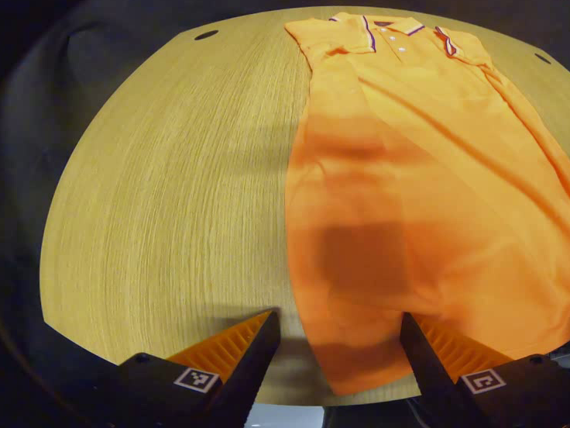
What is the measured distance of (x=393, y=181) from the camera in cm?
15.6

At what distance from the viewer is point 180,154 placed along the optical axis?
0.218 m

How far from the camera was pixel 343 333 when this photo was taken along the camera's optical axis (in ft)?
0.415

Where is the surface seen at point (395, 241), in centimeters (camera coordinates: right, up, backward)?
(6.7, -1.9, -13.9)

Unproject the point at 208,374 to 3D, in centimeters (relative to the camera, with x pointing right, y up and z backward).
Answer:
(-3.3, -6.7, -7.2)

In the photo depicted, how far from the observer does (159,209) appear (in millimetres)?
196

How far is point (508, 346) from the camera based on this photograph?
0.089 meters

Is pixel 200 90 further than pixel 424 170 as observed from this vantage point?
Yes

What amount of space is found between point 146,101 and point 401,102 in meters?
0.337

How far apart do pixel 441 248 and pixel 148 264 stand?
216 millimetres

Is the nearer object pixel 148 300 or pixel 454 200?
pixel 454 200

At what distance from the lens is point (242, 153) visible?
0.201m

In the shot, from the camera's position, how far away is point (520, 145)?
144 millimetres

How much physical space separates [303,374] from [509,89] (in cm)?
39.2

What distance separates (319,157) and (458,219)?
0.111 meters

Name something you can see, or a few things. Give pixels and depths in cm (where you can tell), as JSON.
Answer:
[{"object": "collar", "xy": [389, 28]}, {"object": "table", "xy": [169, 196], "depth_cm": 19.9}]

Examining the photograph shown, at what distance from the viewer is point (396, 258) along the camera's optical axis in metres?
0.134
